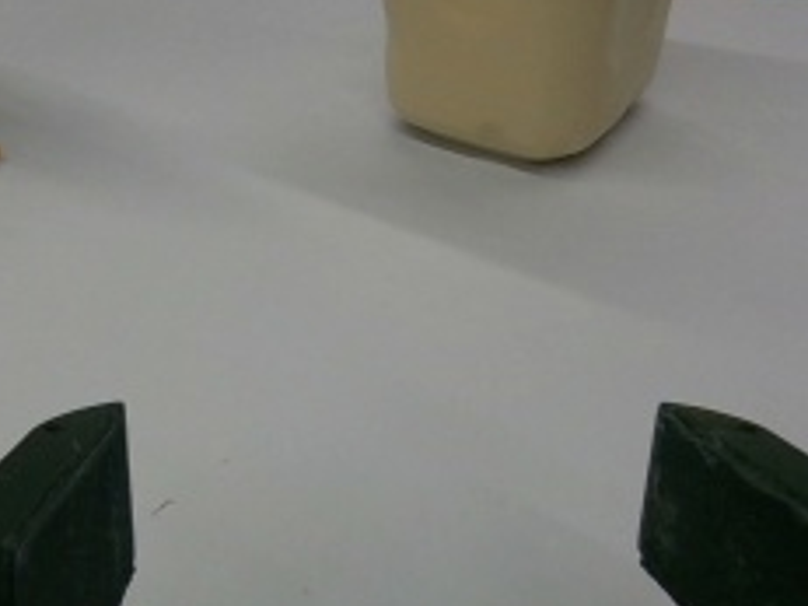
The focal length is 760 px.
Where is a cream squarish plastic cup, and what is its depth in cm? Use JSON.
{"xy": [519, 57], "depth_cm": 23.9}
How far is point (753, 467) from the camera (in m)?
0.080
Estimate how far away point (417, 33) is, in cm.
25.6
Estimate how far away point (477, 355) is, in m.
0.208
